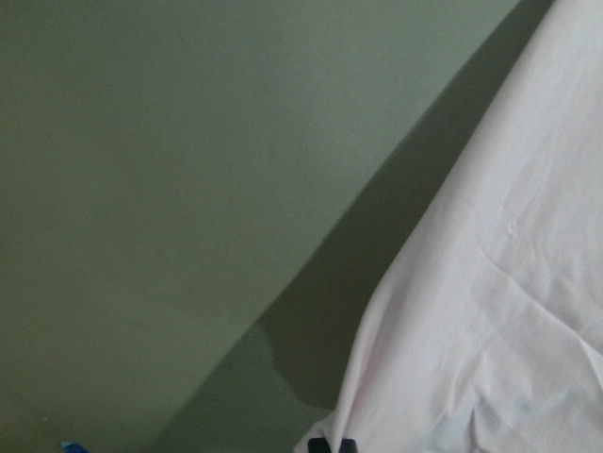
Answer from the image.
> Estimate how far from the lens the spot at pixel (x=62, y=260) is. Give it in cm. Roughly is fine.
~19 cm
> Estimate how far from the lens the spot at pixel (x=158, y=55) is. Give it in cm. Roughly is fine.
~19 cm
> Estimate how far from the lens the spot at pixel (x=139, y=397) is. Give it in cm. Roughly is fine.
~20 cm
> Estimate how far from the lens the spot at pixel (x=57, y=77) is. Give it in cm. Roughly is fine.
~19 cm
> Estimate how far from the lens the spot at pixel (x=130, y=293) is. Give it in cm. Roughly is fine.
~20 cm
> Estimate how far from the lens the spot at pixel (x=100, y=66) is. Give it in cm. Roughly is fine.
~19 cm
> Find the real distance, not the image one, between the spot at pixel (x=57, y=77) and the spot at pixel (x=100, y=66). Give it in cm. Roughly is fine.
~2 cm
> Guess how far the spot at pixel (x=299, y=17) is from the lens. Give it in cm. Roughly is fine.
~20 cm
